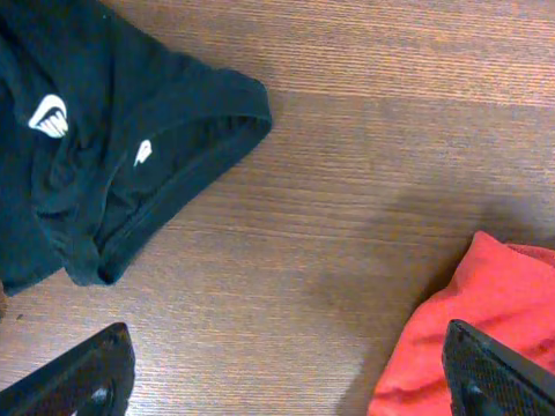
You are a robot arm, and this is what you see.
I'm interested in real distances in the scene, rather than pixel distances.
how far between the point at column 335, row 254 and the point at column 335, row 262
Around 0.6 centimetres, point to point.
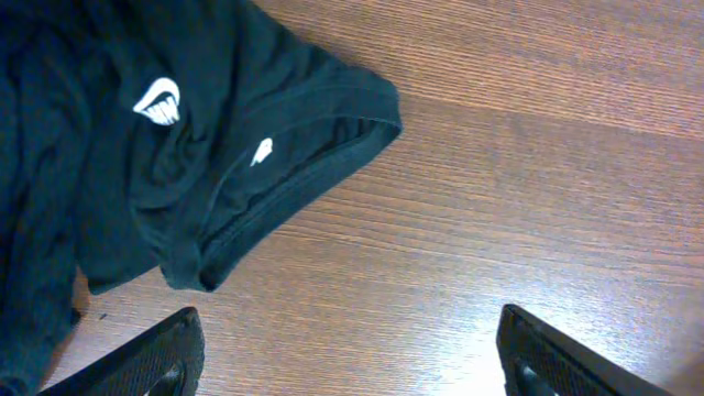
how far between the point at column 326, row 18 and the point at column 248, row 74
Around 6.8 centimetres, point to point.
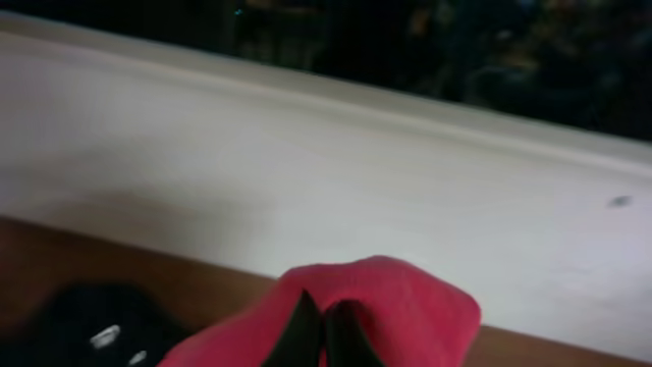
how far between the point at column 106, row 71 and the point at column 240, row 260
Around 37.1 centimetres, point to point.
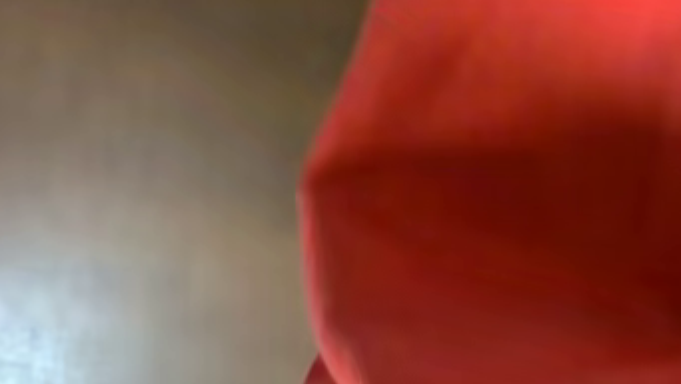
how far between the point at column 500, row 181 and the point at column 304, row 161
Around 6.0 centimetres, point to point.
